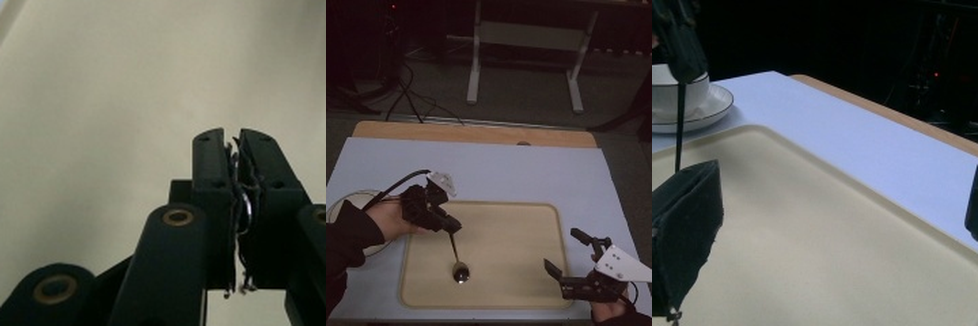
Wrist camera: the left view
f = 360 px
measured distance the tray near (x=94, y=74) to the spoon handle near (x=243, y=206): 7.6 inches.
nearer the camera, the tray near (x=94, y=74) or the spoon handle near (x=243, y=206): The spoon handle.
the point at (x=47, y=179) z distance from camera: 9.1 inches.
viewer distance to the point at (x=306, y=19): 11.1 inches.
